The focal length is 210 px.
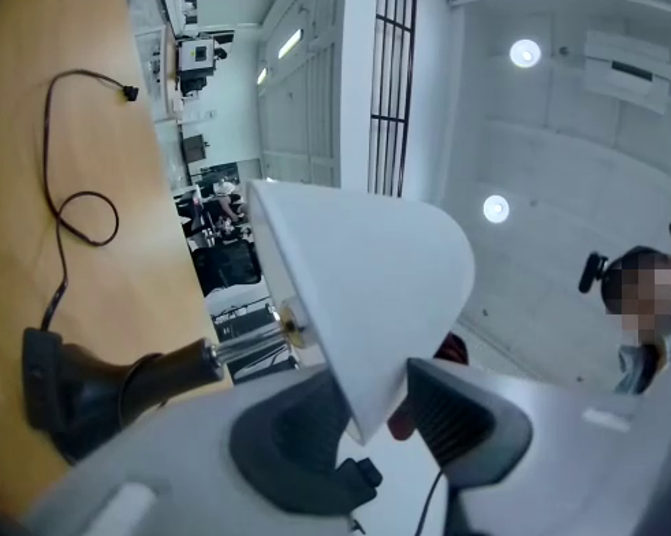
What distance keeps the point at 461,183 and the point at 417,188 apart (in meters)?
1.09

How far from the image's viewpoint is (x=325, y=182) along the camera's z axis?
3.11 metres

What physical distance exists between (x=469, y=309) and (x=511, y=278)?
57.73 inches

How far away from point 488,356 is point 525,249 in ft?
8.88

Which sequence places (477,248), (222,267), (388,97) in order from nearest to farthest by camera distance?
(222,267) < (388,97) < (477,248)

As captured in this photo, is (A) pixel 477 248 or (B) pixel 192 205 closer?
(B) pixel 192 205

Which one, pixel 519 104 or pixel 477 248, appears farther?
pixel 477 248

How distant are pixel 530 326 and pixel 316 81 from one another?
20.074ft

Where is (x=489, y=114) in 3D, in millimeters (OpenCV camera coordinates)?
(2709, -2846, 2532)

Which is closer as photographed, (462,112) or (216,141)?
(462,112)

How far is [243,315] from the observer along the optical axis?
2.35 meters

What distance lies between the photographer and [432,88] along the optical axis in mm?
2569

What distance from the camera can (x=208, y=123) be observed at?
4.38 metres

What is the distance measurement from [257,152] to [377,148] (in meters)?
4.30

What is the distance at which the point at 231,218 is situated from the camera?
259.7 cm

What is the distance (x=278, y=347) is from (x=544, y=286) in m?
4.67

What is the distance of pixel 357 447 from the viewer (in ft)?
5.42

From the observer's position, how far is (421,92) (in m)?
2.53

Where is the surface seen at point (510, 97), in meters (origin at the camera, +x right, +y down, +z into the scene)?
(2.869, -2.963, 2.078)

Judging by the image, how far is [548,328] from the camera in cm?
278.9

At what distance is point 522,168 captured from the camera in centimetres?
246.5

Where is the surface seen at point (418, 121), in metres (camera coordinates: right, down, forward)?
(1.325, -2.491, 2.802)

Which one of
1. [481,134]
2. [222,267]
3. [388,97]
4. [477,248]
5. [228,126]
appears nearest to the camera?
[222,267]
